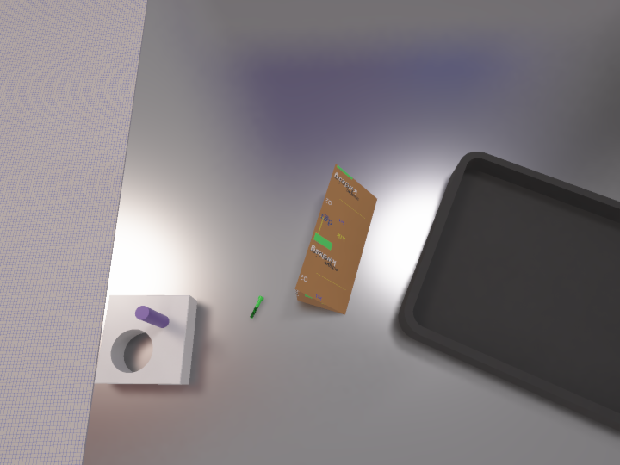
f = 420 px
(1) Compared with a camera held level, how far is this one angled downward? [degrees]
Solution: 70
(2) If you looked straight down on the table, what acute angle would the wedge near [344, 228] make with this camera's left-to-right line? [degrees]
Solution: 73
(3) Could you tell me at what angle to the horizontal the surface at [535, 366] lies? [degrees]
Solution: 0
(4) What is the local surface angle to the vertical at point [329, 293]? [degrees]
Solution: 44
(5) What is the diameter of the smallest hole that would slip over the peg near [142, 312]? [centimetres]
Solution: 0.9
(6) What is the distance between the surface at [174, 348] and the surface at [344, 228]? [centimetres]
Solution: 15.8
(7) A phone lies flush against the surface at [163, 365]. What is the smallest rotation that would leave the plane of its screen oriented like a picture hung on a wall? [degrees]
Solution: 90
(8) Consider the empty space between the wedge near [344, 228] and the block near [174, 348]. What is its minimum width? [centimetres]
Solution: 8.2
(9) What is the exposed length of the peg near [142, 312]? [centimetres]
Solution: 4.1
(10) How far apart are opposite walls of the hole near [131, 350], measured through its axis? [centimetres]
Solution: 3.1
